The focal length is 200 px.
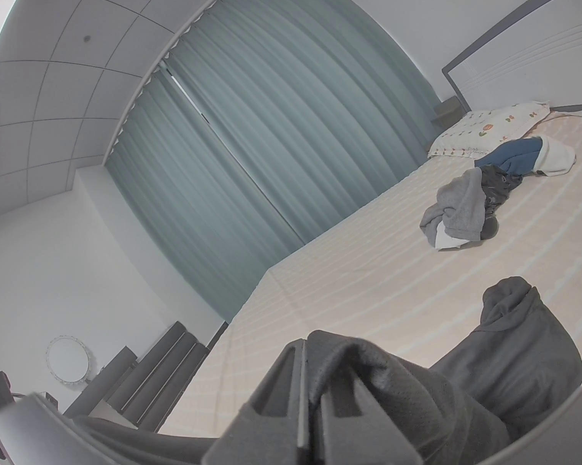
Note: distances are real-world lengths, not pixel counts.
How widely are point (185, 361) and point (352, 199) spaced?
7.856 ft

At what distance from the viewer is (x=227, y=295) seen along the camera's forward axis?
2.332 metres

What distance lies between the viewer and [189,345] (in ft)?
6.437

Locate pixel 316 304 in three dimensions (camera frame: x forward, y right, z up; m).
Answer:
(0.639, 0.085, -0.243)

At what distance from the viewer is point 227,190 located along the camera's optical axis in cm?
184.9

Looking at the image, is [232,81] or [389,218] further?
[232,81]

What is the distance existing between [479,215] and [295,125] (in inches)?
59.02

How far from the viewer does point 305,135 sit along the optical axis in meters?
1.521

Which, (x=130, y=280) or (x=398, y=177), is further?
(x=130, y=280)

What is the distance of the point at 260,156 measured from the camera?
166.6 cm

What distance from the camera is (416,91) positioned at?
4.019 ft

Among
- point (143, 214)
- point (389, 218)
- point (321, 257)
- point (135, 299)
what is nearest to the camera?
point (389, 218)

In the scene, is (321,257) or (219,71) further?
(219,71)

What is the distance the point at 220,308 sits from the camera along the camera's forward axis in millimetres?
2451

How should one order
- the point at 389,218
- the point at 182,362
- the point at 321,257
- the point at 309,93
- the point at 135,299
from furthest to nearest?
the point at 135,299, the point at 182,362, the point at 309,93, the point at 321,257, the point at 389,218

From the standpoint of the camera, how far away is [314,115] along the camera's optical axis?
1450mm

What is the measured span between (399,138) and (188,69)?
2079mm

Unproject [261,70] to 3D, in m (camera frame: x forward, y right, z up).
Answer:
(1.402, -0.268, 1.375)

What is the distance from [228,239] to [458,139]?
2.048 metres

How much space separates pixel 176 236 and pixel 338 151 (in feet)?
6.602

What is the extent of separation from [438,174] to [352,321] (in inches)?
33.02

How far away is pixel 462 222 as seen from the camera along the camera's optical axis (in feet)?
1.122

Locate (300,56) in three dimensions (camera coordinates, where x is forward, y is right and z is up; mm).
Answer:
(1301, 53, 1445)
